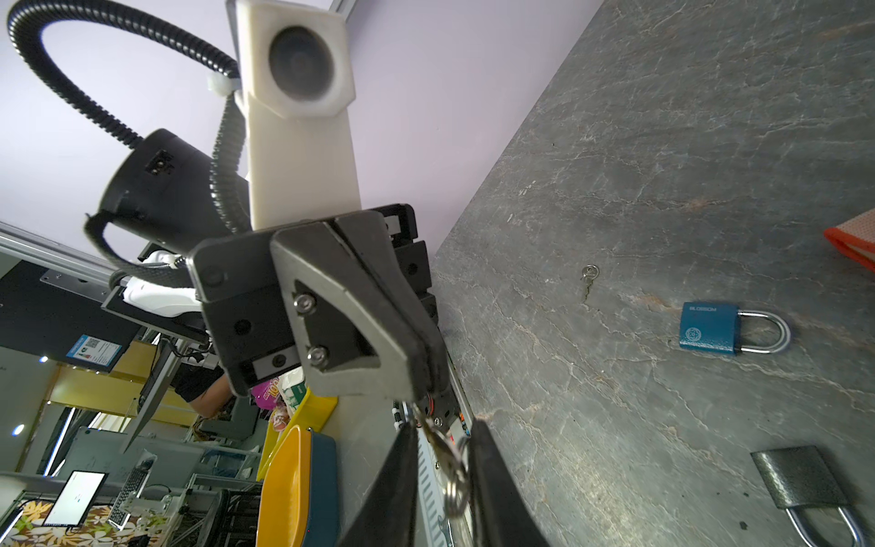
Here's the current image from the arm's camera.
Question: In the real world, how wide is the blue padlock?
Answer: Somewhere near 34 millimeters.

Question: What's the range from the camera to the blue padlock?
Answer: Roughly 244 millimeters from the viewpoint.

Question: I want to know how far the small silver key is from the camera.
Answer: The depth is 365 millimeters.

